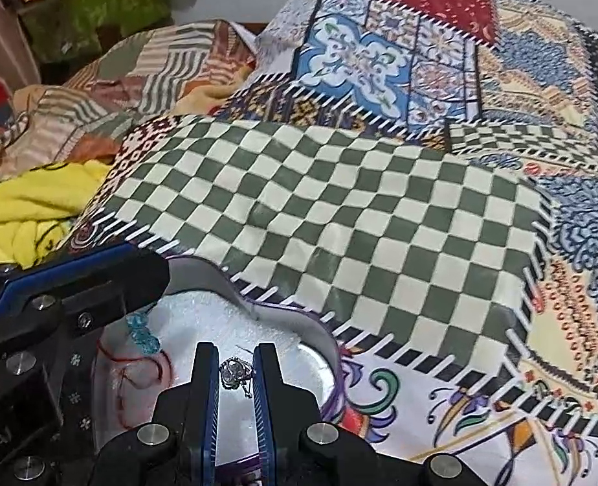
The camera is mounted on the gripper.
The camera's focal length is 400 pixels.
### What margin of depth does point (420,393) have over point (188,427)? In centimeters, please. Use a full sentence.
Point (420,393) sits deeper in the scene than point (188,427), by 7.7 centimeters.

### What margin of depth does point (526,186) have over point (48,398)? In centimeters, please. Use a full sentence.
Point (526,186) sits deeper in the scene than point (48,398), by 12.4 centimeters.

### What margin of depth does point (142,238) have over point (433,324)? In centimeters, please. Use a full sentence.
Point (142,238) sits deeper in the scene than point (433,324), by 4.1 centimeters.

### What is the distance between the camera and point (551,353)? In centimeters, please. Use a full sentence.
The distance between the lens and point (551,353) is 14.5 centimeters.

